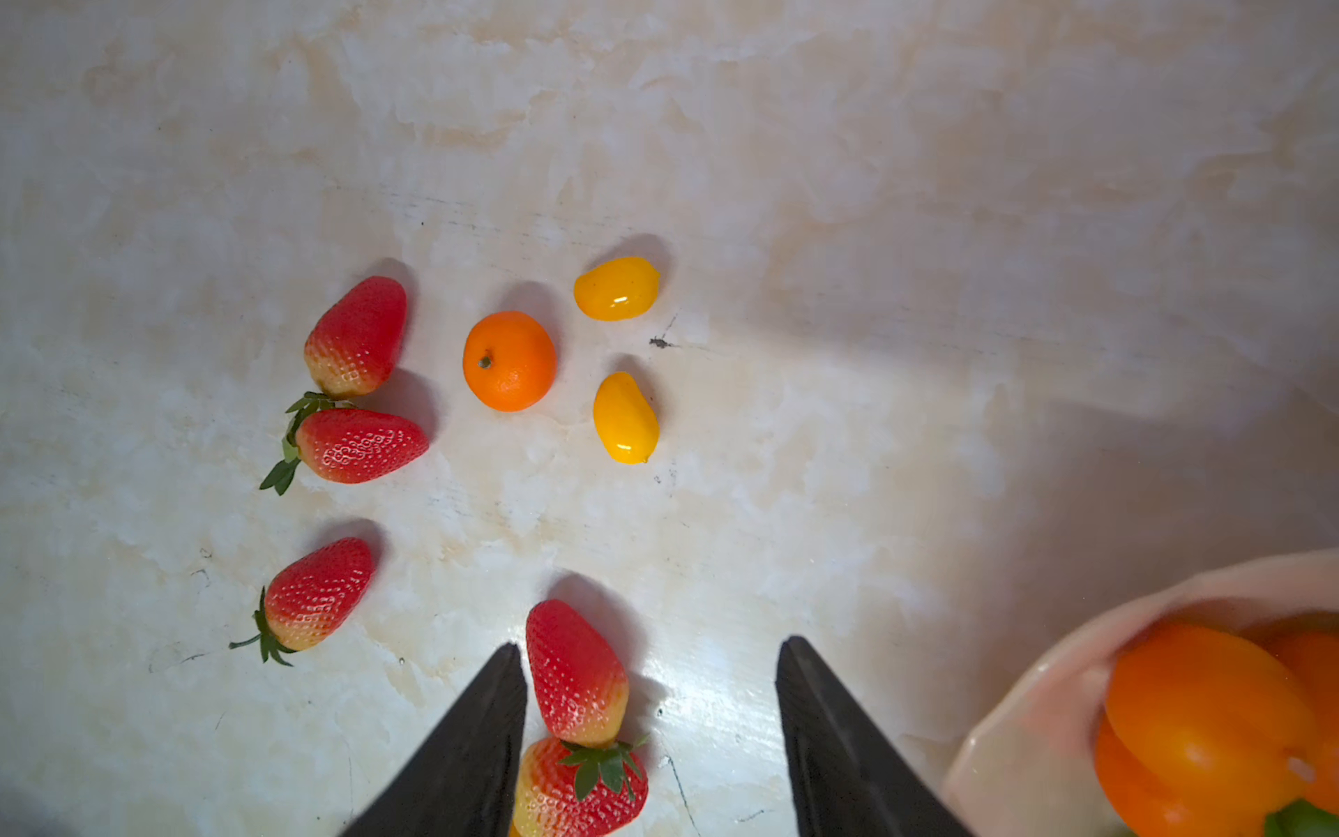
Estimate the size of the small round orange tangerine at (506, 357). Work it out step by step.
Physical size ≈ 4.2 cm
Edge pixels: (478, 322), (539, 399)
Apparent size = √((539 − 478)² + (399 − 322)²) = 98 px
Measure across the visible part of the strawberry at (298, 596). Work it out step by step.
Physical size ≈ 3.8 cm
Edge pixels: (277, 574), (332, 631)
Apparent size = √((332 − 277)² + (631 − 574)²) = 79 px
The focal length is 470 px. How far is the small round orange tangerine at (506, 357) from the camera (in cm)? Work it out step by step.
Distance = focal length × physical size / apparent size = 470 × 4.2 / 98 = 20.1 cm
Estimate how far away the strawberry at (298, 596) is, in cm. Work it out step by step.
Distance = focal length × physical size / apparent size = 470 × 3.8 / 79 = 22.6 cm
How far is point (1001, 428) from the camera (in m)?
0.19
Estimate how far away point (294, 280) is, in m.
0.27
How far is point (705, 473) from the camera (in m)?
0.21
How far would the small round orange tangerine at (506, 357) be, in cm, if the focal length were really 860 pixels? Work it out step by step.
Distance = focal length × physical size / apparent size = 860 × 4.2 / 98 = 36.9 cm
